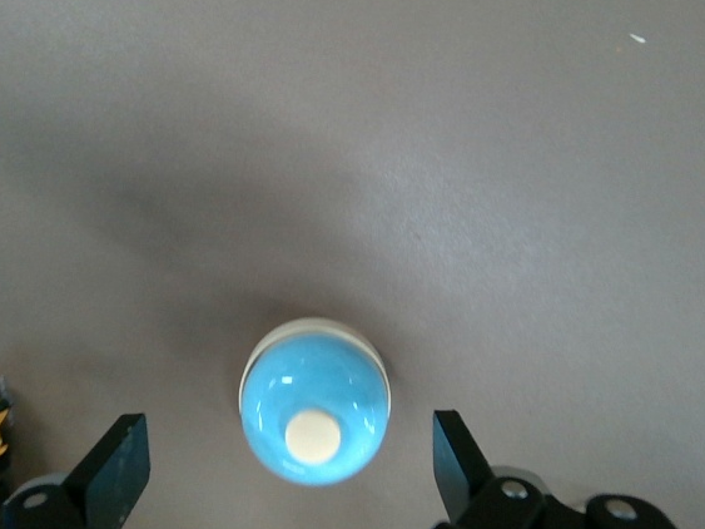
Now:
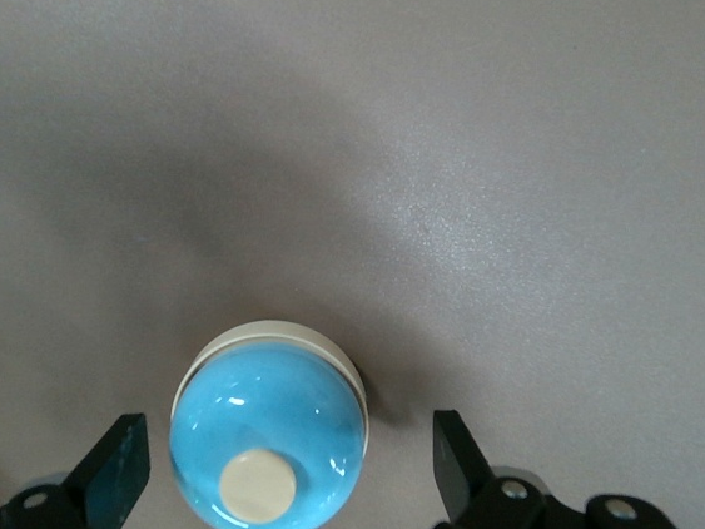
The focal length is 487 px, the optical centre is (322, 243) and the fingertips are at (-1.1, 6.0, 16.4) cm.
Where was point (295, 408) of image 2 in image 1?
[333, 380]
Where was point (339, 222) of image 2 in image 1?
[351, 238]
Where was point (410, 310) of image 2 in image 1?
[413, 299]
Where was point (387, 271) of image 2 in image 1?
[392, 271]
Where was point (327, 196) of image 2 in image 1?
[340, 219]
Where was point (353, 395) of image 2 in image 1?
[376, 368]
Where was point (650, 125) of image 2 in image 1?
[582, 140]
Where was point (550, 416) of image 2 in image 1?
[531, 373]
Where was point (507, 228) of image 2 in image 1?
[481, 229]
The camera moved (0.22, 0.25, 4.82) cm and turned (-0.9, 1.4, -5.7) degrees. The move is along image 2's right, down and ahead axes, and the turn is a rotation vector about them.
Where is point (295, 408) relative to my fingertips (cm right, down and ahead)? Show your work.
Same point in image 1: (333, 380)
Lens distortion: small
Without the rotation = (333, 380) rotated by (0.9, -1.4, 5.7) degrees = (308, 372)
Parallax in y = 372 - 408 = -36 px
Pixels from centre = 372 - 243 = 129 px
Depth = (focal length * move down - pixels from centre * move ahead) / parallax = (487 * 0.25 - 129 * 4.82) / (-36) = (121.75 - 621.78) / (-36) = -500.03 / (-36) = 13.9 cm
Right of the camera = (x - centre x) * depth / focal length = (295 - 322) * 13.9 / 487 = -0.8 cm
Down from the camera = (y - centre y) * depth / focal length = (408 - 243) * 13.9 / 487 = 4.7 cm
Offset = (right, down, depth) - fingertips = (-0.8, 4.7, 13.9) - (-1.1, 6.0, 16.4) = (0.3, -1.3, -2.5) cm
If I closed now, would that point be between the fingertips? maybe
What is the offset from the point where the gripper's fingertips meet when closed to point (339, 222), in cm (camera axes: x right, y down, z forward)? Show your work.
Same point in image 1: (351, 238)
Lens distortion: small
Without the rotation = (351, 238) rotated by (0.9, -1.4, 5.7) degrees = (340, 233)
Parallax in y = 233 - 222 = 11 px
Pixels from centre = 233 - 243 = -10 px
Depth = (focal length * move down - pixels from centre * move ahead) / parallax = (487 * 0.25 - (-10) * 4.82) / 11 = (121.75 - (-48.2)) / 11 = 169.95 / 11 = 15.4 cm
Right of the camera = (x - centre x) * depth / focal length = (339 - 322) * 15.4 / 487 = 0.5 cm
Down from the camera = (y - centre y) * depth / focal length = (222 - 243) * 15.4 / 487 = -0.7 cm
Offset = (right, down, depth) - fingertips = (0.5, -0.7, 15.4) - (-1.1, 6.0, 16.4) = (1.6, -6.7, -1.0) cm
If I closed now, would that point be between the fingertips? no
